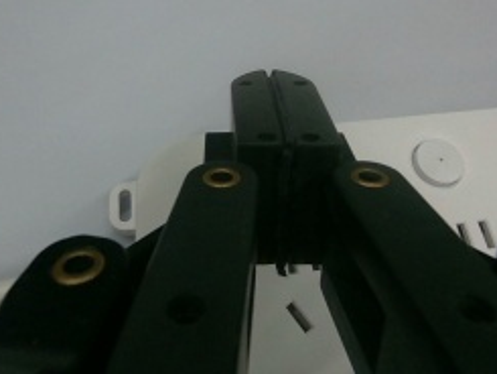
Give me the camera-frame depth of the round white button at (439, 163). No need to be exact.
13 centimeters.

